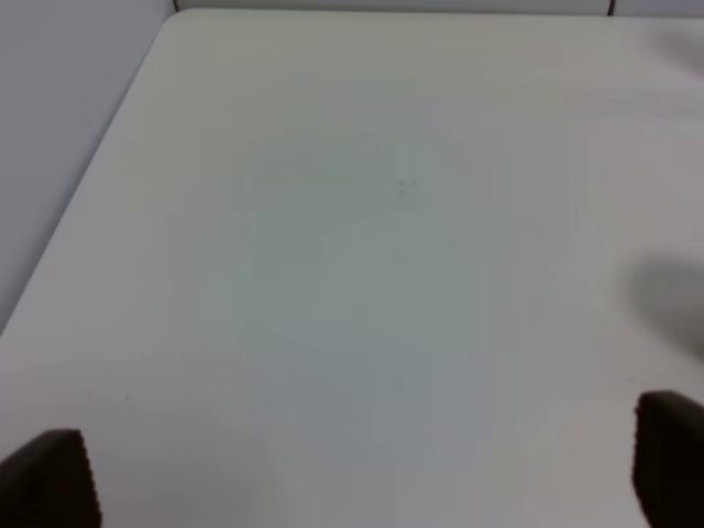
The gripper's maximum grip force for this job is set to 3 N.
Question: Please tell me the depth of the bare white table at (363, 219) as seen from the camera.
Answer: 477 millimeters

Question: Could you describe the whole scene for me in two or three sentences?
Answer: A plain, pale surface fills most of the view, with a few tiny dark specks on it and soft shadows along the right side. Two dark, blurry shapes poke in at the lower left and lower right corners, most likely the gripper's fingers. Lighter grey areas border the surface on the left and along the top.

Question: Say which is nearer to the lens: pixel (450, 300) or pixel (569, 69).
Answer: pixel (450, 300)

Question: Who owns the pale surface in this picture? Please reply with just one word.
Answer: Unknown

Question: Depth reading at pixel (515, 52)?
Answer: 602 millimeters

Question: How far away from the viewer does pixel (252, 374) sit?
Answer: 399 millimeters

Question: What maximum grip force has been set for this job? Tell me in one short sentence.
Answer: The maximum grip force is set to 3 N.

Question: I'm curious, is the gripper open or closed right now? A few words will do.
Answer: It looks open.

